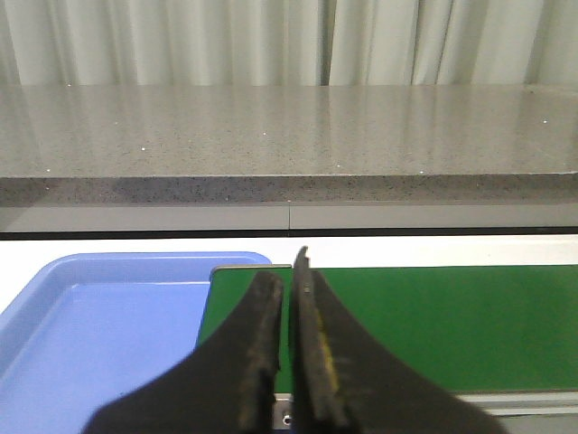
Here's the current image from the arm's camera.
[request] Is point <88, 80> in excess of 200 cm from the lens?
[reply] no
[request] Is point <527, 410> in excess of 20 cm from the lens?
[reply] yes
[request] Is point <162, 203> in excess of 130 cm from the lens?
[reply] no
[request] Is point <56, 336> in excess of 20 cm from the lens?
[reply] yes
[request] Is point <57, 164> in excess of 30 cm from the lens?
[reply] yes
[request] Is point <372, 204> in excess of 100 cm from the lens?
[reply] no
